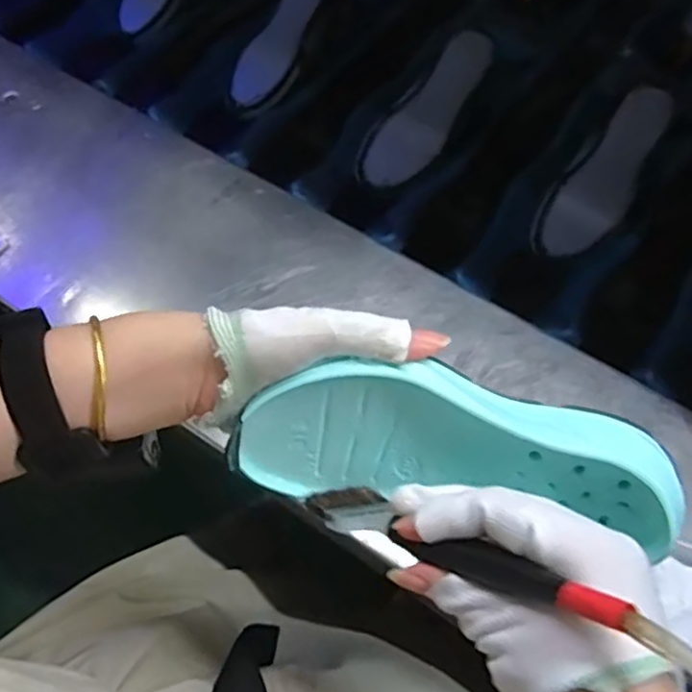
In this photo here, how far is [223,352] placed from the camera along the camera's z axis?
1.036 feet

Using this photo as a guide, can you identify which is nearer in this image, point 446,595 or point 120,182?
point 446,595

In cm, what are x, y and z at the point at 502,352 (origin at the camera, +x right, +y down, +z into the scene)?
(12.7, 0.5, 56.3)

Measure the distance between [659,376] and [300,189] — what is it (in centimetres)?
38.1

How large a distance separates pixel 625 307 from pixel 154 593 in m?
0.527

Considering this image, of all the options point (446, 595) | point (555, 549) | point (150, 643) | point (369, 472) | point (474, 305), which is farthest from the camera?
point (474, 305)

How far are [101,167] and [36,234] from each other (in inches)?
3.45

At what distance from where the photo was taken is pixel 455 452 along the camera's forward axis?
0.345 metres

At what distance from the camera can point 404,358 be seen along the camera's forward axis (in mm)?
321

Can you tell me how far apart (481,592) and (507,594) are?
0.51 inches

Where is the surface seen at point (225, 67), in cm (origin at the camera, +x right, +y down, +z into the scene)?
(-13.5, -31.2, 77.2)

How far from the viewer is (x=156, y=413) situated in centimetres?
32.8

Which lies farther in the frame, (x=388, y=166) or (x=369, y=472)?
(x=388, y=166)

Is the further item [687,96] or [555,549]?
[687,96]

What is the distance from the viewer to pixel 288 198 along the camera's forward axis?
2.105ft

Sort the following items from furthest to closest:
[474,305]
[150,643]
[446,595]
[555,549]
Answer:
[474,305], [150,643], [446,595], [555,549]

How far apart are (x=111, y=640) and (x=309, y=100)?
1.902 ft

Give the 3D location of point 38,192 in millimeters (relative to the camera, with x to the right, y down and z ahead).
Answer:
(-283, -141, 631)

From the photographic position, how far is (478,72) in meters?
0.703

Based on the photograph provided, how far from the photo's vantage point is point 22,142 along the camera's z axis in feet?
2.188

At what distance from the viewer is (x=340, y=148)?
27.87 inches

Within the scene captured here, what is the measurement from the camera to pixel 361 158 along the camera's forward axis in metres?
0.709

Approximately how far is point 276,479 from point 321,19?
59.6 cm
